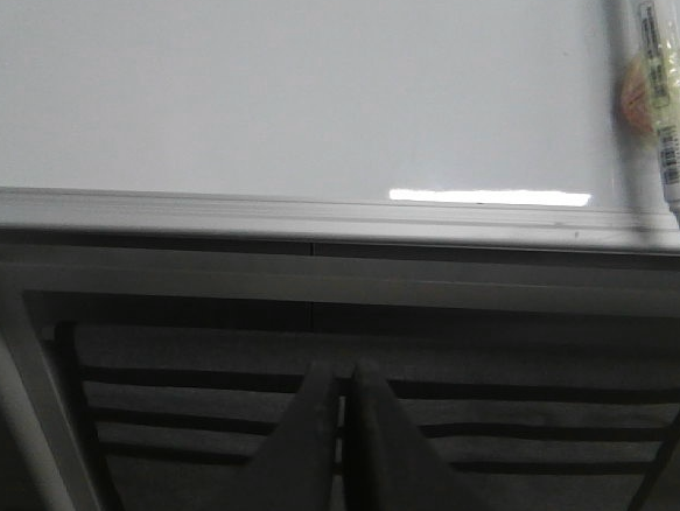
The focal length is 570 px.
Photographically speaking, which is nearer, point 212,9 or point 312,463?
point 312,463

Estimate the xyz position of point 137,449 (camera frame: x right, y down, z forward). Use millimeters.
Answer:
(-146, 140, 423)

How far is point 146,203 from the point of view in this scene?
270 millimetres

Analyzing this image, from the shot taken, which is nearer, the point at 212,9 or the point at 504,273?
the point at 212,9

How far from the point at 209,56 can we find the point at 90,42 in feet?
0.18

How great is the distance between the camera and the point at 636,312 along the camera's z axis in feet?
1.04

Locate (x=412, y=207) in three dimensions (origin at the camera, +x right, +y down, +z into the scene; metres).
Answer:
(0.034, -0.023, 0.269)

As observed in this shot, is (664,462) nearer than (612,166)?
No

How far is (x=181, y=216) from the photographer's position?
26.9 centimetres

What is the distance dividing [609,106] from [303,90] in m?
0.14

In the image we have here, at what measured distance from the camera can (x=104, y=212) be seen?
0.884ft

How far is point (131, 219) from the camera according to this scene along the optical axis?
26.9 centimetres

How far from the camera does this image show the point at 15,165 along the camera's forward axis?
10.63 inches

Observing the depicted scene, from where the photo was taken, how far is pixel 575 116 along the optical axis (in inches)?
10.33

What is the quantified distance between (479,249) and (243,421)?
0.21 m

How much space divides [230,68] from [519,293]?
0.19 m

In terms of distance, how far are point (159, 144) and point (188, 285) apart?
9.0cm

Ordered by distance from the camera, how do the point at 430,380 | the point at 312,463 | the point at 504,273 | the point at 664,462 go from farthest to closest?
the point at 664,462, the point at 430,380, the point at 504,273, the point at 312,463

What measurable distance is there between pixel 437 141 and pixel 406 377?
0.556 feet

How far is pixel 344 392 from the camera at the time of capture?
0.346 ft

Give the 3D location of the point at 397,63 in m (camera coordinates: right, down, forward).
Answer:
(0.026, -0.089, 0.264)

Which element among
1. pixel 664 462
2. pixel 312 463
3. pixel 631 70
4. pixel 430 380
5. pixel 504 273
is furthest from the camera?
pixel 664 462

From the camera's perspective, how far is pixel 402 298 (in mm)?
318
